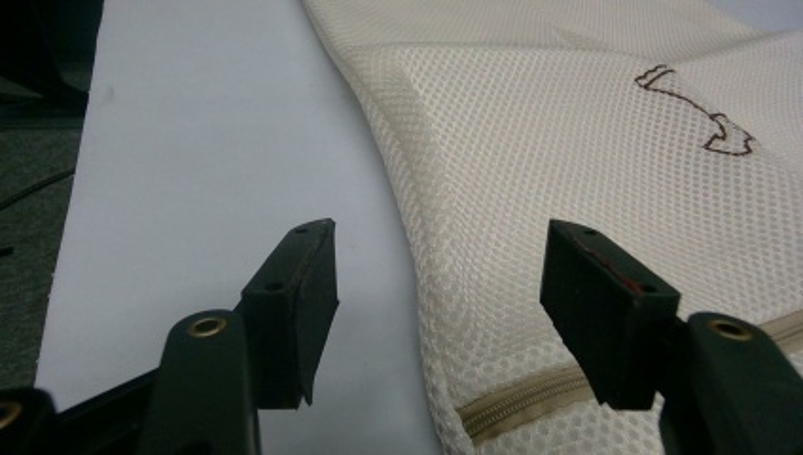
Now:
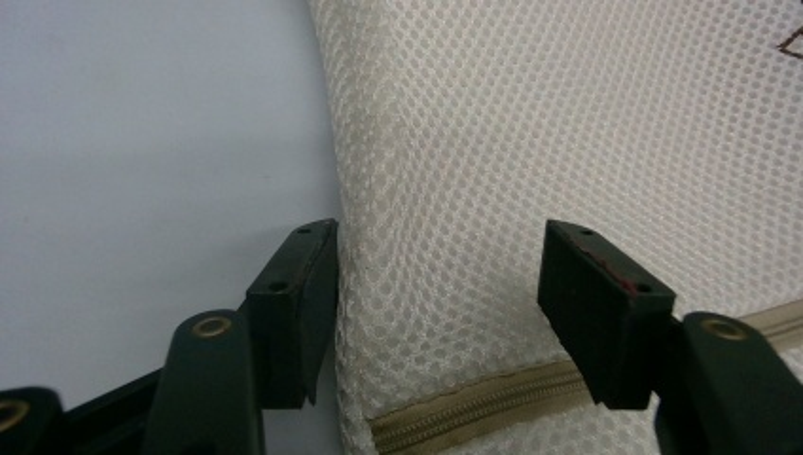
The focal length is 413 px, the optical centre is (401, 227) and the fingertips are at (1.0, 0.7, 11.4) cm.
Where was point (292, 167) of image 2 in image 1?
[369, 242]
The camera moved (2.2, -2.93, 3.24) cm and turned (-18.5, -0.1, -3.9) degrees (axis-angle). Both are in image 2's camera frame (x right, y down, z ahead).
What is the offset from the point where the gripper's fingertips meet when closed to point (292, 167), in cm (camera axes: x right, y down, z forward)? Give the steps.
Same point in image 1: (369, 242)
Lens distortion: small
Corrected for the turn = (369, 242) rotated by (18.5, 0.1, 3.9) degrees = (372, 103)
Shift in x = 372 - 292 = 80 px
Pixels from centre = 372 - 401 = -29 px
Depth = (focal length · move right - pixels from centre · move ahead) / shift = (413 · 2.2 - (-29) · 3.24) / 80 = (908.6 - (-93.96)) / 80 = 1002.56 / 80 = 12.5 cm
Right of the camera = (x - centre x) · depth / focal length = (292 - 401) · 12.5 / 413 = -3.3 cm
Down from the camera = (y - centre y) · depth / focal length = (167 - 227) · 12.5 / 413 = -1.8 cm
Offset = (right, down, depth) - fingertips = (-3.3, -1.8, 12.5) - (1.0, 0.7, 11.4) = (-4.3, -2.5, 1.1) cm
Between the fingers? no
